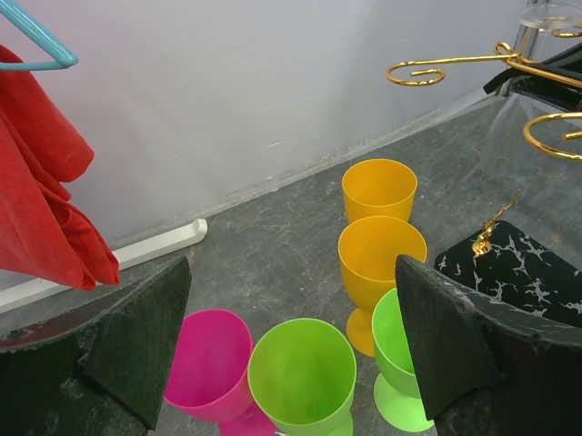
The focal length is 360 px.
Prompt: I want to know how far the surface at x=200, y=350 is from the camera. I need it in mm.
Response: The surface at x=200, y=350 appears at a camera distance of 340 mm.

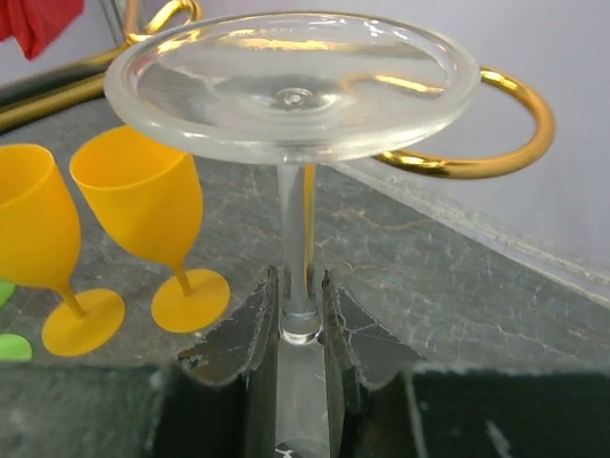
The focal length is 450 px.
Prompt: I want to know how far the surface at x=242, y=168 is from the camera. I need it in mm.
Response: The surface at x=242, y=168 appears at a camera distance of 576 mm.

